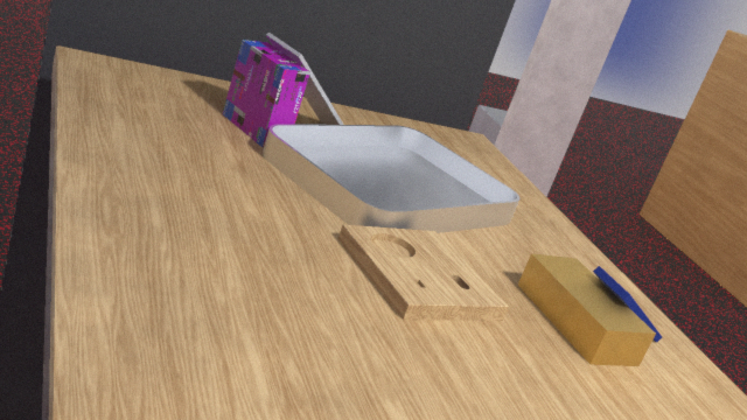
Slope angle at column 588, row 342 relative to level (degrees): 90 deg
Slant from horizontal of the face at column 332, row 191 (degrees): 90 deg
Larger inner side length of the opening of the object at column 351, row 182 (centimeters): 23 centimeters
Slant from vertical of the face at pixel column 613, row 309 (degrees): 90 deg
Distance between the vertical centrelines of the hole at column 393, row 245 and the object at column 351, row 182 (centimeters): 17 centimeters
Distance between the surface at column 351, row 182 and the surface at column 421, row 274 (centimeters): 20 centimeters
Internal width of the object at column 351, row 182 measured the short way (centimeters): 18 centimeters
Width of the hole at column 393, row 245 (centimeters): 4 centimeters
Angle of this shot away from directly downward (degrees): 68 deg
